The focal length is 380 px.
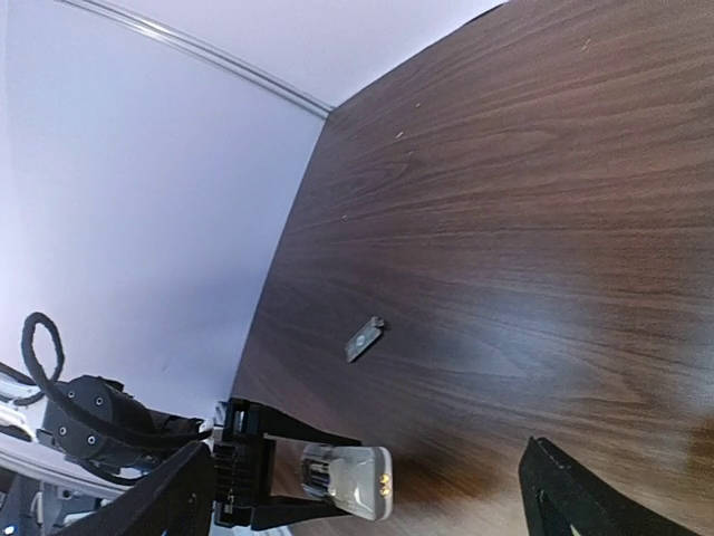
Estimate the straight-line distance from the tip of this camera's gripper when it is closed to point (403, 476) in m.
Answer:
0.22

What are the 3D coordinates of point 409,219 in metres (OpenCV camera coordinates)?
(0.051, -0.050, 0.403)

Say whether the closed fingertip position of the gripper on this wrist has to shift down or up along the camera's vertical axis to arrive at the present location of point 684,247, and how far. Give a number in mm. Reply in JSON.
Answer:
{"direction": "up", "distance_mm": 65}

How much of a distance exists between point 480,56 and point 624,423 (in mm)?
411

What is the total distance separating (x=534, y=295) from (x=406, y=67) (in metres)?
0.47

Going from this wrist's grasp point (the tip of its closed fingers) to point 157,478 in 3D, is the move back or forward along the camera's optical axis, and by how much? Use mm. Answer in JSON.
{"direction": "back", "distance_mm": 23}

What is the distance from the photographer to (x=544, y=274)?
9.49 inches

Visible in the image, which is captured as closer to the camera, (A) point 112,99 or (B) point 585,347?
(B) point 585,347

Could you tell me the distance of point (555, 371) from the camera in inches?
8.25

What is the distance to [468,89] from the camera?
39.2 cm

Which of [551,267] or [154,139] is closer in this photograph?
[551,267]

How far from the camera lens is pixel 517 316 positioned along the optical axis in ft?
0.82

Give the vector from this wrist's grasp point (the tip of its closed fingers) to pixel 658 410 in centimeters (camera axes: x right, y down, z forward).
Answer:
(15.3, 2.1, 5.4)

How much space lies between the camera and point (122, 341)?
0.66 metres

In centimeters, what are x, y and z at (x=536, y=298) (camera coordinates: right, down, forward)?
(11.9, 2.3, 24.1)

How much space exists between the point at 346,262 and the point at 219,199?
42.6 cm

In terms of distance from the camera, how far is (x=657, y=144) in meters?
0.19

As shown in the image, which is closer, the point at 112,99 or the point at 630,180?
the point at 630,180

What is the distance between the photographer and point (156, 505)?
6.2 centimetres

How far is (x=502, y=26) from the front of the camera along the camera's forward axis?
37.4cm

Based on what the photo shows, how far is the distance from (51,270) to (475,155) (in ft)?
2.56

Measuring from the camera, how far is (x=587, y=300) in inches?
8.15

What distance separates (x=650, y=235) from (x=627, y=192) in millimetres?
36

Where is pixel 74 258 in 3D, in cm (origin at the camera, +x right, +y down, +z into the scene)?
(-57.9, -1.5, 60.9)

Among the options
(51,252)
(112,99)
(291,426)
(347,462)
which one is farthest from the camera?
(112,99)

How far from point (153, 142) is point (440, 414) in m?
0.75

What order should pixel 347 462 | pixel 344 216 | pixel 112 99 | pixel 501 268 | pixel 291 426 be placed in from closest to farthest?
pixel 347 462
pixel 291 426
pixel 501 268
pixel 344 216
pixel 112 99
